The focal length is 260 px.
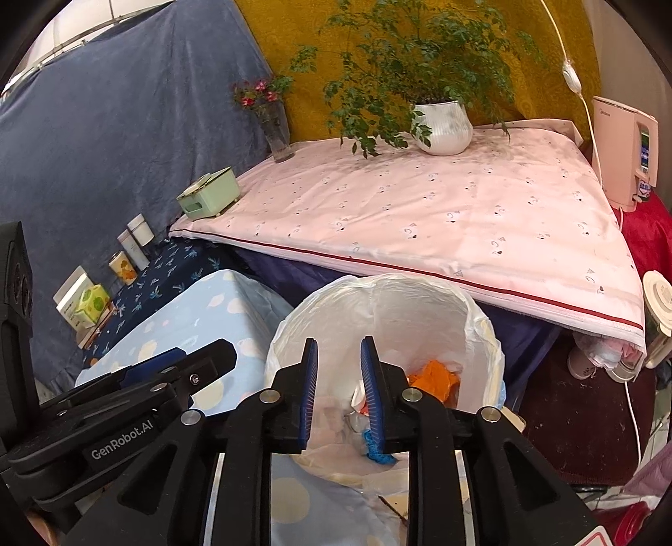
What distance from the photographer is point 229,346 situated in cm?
13.4

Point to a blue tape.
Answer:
(374,452)

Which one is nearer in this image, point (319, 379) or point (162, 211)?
point (319, 379)

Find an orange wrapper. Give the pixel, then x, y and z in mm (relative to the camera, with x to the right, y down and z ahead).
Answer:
[435,376], at (148, 142, 357)

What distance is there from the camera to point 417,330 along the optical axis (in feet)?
1.176

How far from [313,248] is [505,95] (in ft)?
1.841

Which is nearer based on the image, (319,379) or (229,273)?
(319,379)

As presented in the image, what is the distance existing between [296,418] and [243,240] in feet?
1.704

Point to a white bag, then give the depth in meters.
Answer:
(420, 294), 0.313 meters

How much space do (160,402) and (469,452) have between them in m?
0.103

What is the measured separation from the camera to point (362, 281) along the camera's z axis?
33.4 cm

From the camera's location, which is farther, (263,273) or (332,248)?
(263,273)

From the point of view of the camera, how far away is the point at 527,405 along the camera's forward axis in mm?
387

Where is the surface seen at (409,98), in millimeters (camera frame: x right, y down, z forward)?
(186, -478, 534)

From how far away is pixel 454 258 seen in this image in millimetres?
283

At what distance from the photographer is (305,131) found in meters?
1.071

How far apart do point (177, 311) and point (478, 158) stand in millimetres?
744

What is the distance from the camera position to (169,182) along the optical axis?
894 millimetres

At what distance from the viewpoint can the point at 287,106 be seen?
97.9cm

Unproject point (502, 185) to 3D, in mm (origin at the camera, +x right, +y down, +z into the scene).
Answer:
(295, -174, 376)
